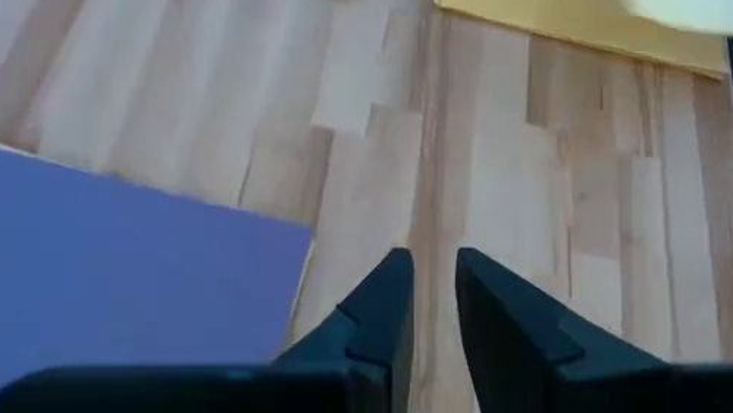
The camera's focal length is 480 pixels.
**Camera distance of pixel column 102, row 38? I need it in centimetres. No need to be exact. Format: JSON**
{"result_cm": 37}

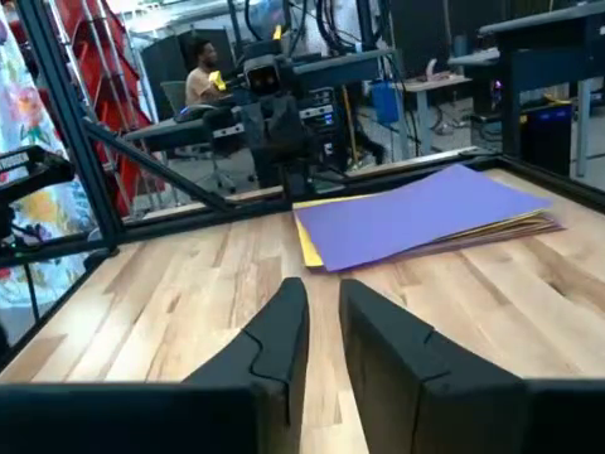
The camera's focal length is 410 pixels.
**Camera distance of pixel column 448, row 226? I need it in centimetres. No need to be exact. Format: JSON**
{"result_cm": 52}

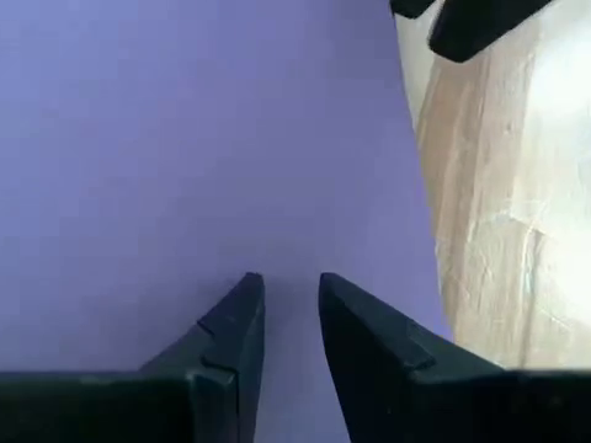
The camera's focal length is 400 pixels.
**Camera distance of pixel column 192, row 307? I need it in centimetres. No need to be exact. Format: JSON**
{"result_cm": 10}

